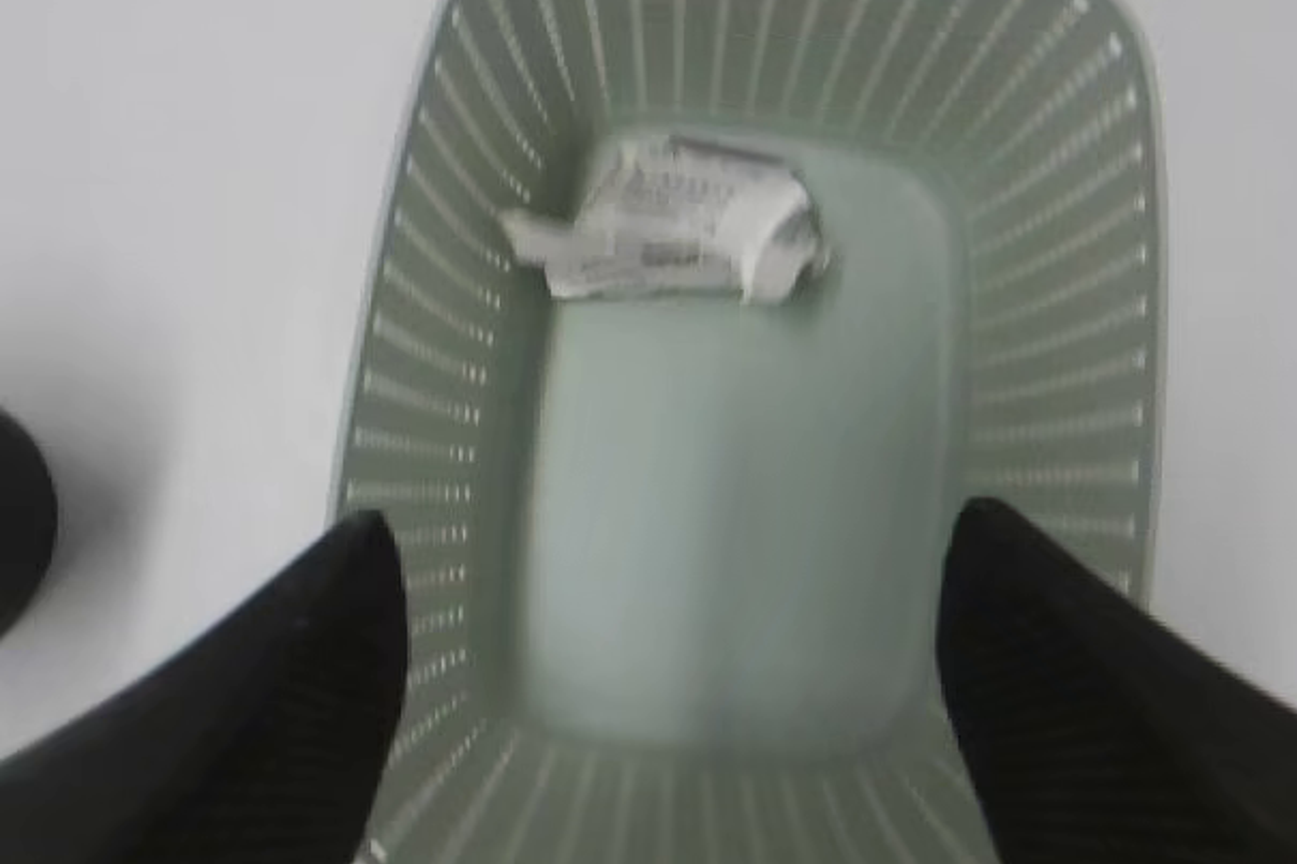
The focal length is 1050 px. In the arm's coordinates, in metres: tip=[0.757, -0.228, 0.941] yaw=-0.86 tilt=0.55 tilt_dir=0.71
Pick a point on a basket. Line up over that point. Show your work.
Basket: pixel (669, 511)
Where the gripper would land: (671, 540)
Error right in the image ≈ -0.001 m
Error up in the image ≈ 0.008 m
Image right, in the arm's axes = (cos(yaw), sin(yaw)) = (cos(-0.86), sin(-0.86)) = (0.652, -0.758)
Image up, in the arm's axes = (-sin(yaw), cos(yaw)) = (0.758, 0.652)
Move = error right * image right + error up * image up = -0.001 * (0.652, -0.758) + 0.008 * (0.758, 0.652) = (0.005, 0.006) m
Goal = tip + move = (0.757, -0.228) + (0.005, 0.006) = (0.762, -0.222) m
Length of the move = sqrt(0.005^2 + 0.006^2) = 0.008 m
Lined up already (within 0.02 m)? 0.008 < 0.02, so yes
